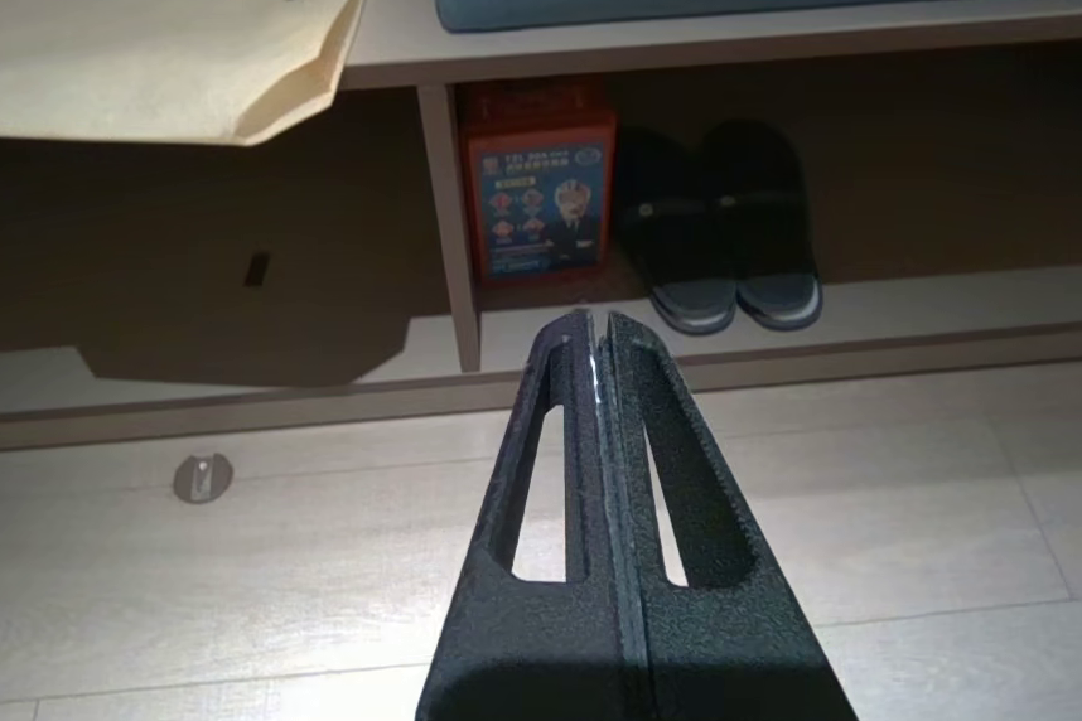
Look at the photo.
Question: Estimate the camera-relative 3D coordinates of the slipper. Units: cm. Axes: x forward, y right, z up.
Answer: (85.1, 14.3, 15.5)

